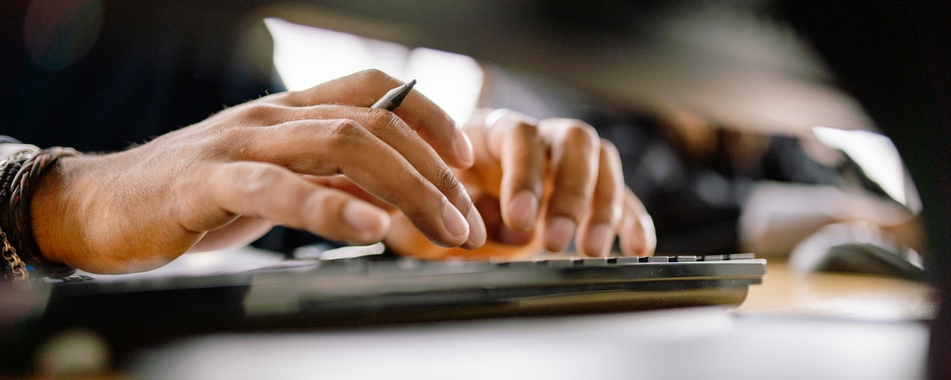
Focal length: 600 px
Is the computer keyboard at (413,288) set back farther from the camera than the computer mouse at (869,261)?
No

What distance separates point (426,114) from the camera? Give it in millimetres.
232

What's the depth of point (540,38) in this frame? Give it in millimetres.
297

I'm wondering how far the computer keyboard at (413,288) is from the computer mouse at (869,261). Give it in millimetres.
372

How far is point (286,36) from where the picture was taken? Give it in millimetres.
285

